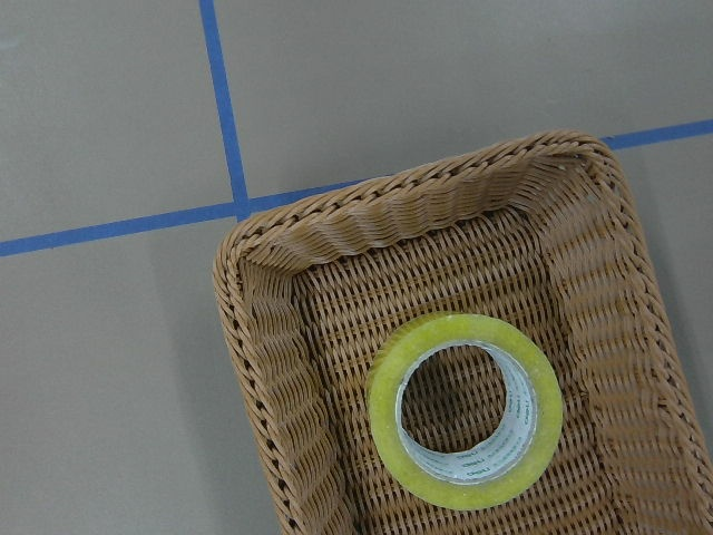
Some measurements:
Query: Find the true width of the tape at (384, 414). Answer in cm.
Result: 11.3 centimeters.
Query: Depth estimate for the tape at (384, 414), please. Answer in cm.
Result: 29.7 centimeters.
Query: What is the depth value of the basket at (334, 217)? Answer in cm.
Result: 30.1 centimeters.
